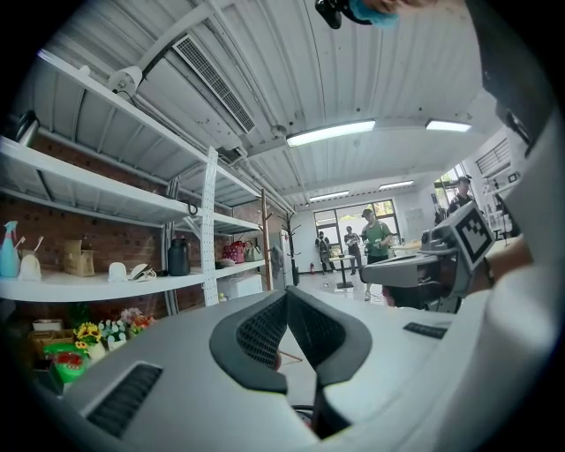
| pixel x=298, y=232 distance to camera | 5.194 m |
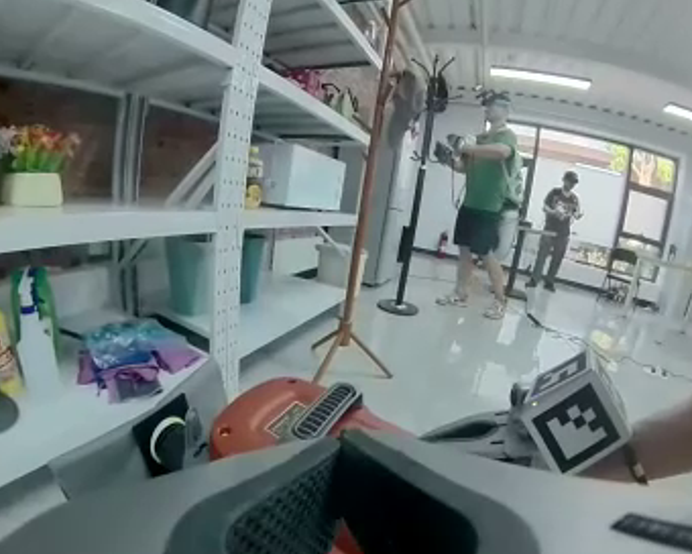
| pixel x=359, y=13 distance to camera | 2.334 m |
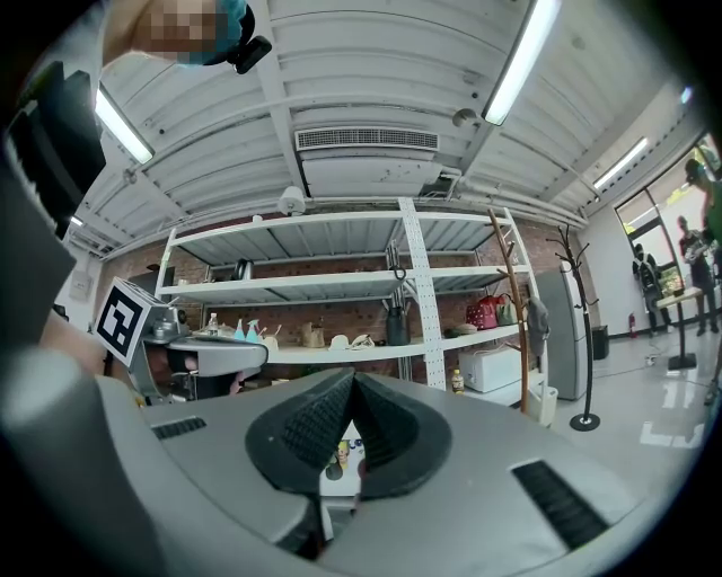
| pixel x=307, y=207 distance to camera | 1.727 m |
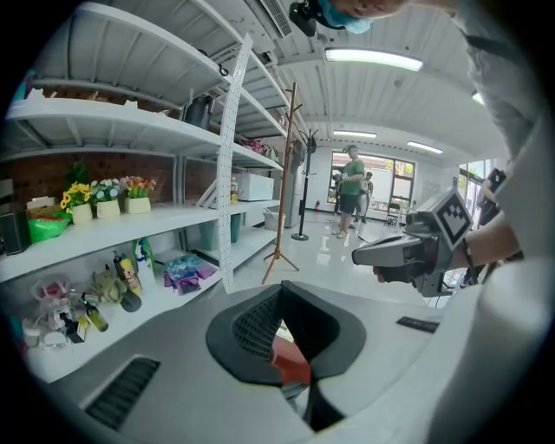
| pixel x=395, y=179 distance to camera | 3.928 m |
